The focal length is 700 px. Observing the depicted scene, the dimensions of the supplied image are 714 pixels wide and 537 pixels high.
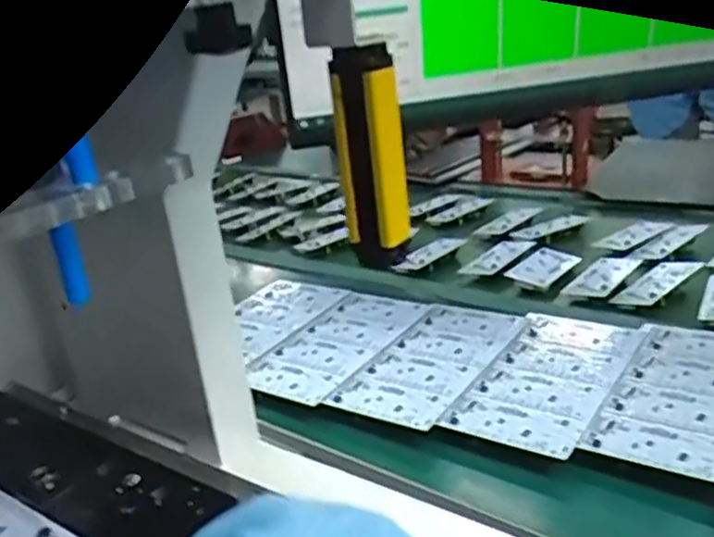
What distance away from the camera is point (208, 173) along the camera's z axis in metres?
0.48

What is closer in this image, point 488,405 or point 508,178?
point 488,405

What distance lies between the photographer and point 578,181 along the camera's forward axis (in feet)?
3.33

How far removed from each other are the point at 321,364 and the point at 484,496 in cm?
21.6

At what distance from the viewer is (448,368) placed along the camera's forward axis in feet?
2.15

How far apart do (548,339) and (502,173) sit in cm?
46.0

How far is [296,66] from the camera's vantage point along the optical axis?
0.44 meters

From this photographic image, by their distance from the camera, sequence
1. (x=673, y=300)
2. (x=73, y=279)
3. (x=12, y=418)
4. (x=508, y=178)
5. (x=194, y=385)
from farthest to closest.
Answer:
(x=508, y=178) > (x=673, y=300) > (x=194, y=385) > (x=12, y=418) > (x=73, y=279)

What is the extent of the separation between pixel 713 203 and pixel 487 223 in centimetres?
38.8

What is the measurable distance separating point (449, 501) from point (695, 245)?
714 millimetres

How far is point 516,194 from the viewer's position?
1085mm

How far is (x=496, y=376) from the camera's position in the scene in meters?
0.64

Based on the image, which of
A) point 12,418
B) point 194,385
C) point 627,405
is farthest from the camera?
point 627,405

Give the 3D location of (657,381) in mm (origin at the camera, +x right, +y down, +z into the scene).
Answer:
(267, 101, 622)

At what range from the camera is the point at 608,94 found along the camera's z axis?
1.524 feet

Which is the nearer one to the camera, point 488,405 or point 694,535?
point 694,535

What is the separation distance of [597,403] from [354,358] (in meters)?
0.23

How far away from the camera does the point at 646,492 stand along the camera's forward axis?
523 millimetres

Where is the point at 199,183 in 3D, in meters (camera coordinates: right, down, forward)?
(-0.108, -0.058, 0.479)

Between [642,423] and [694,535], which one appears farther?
[642,423]

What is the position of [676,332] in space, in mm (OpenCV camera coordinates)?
(311, 63, 680)

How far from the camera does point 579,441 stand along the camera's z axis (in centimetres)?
55.3

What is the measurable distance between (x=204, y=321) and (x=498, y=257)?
1.427 feet
